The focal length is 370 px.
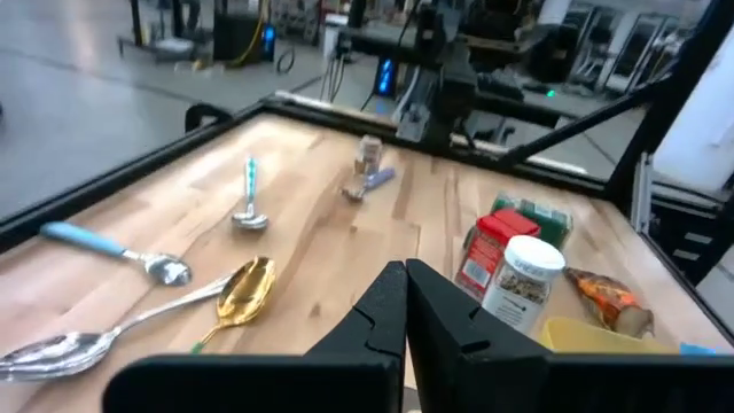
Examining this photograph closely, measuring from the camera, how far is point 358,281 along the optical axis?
1.266ft

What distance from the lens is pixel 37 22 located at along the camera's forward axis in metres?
4.215

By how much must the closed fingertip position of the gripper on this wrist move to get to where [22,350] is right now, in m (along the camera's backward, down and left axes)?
(-0.129, 0.072, 0.236)

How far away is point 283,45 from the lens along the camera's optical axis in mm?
5049

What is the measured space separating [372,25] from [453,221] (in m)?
0.940

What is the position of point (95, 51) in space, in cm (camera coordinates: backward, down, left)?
(-384.7, -166.5, 287.7)

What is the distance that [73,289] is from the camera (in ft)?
1.009

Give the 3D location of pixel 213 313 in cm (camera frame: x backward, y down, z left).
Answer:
(-31.4, 8.8, 13.3)

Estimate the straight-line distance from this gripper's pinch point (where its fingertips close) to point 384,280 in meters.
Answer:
0.020

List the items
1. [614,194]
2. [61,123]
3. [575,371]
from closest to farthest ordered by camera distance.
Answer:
[575,371] < [614,194] < [61,123]

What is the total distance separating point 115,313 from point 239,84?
398.1 centimetres

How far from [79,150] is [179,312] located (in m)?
2.432

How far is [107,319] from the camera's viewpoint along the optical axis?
0.952 feet

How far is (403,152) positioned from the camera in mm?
737

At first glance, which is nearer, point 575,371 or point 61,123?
point 575,371

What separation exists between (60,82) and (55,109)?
642 mm

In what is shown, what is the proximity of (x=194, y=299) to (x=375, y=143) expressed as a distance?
361 mm

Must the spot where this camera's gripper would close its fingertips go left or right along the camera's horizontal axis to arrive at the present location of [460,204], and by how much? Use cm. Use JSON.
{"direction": "right", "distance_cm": 13.1}

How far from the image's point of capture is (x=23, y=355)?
0.235 m

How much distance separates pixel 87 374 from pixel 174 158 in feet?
1.136

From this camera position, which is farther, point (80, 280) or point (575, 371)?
point (80, 280)

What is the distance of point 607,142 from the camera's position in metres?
3.879

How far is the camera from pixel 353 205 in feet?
1.704

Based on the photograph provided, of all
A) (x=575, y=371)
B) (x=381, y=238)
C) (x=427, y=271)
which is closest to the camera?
(x=575, y=371)

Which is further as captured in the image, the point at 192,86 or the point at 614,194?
the point at 192,86

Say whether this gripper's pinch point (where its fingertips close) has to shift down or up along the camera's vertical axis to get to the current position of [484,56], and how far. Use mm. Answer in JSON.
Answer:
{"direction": "up", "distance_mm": 212}

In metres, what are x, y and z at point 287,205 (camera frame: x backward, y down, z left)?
(-0.486, -0.005, 0.109)
